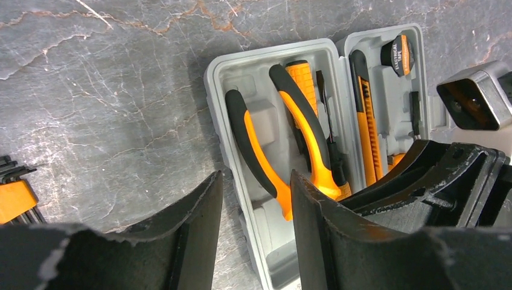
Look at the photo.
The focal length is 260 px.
**Question:** Would you say the screwdriver located at column 335, row 154 is less than 8.7 inches from the gripper's fingertips? Answer yes or no.
**Answer:** Yes

**Question:** What's the distance from my viewpoint to the pliers located at column 269, row 179, in inches? A rough figure will do.
**Answer:** 8

**Question:** Is the case located at column 237, row 70 to your left, gripper-wise? Answer yes or no.
**Answer:** Yes

